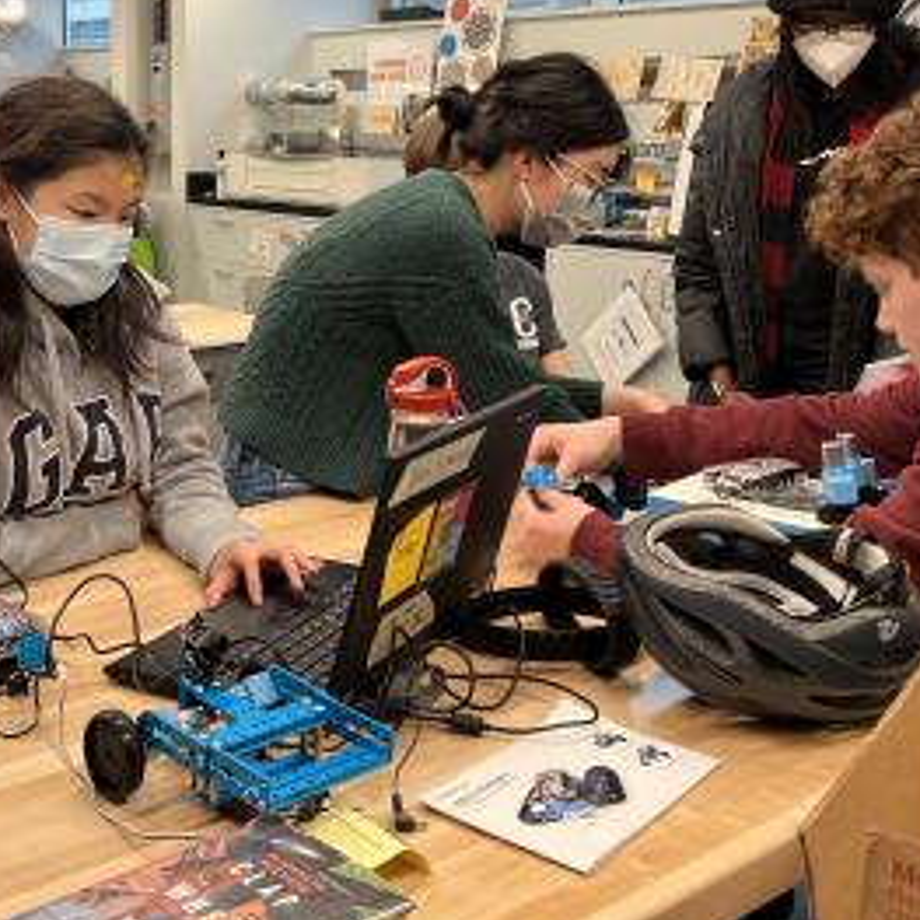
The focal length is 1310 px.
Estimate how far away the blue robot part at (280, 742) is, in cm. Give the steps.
Endpoints: (177, 764), (388, 725)
Real size: about 16.9 cm
Apparent size = sqrt((388 - 177)^2 + (764 - 725)^2) = 215 px
Depth = focal length * real size / apparent size = 1310 * 16.9 / 215 = 103.0 cm
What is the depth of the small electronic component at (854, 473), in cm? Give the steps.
Endpoints: (843, 434), (843, 522)
Real size: about 10.7 cm
Apparent size = 522 - 434 = 88 px
Depth = focal length * real size / apparent size = 1310 * 10.7 / 88 = 159.3 cm
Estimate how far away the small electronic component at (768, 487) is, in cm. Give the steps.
Endpoints: (705, 472), (818, 489)
Real size: about 14.9 cm
Apparent size = sqrt((818 - 705)^2 + (489 - 472)^2) = 114 px
Depth = focal length * real size / apparent size = 1310 * 14.9 / 114 = 171.2 cm
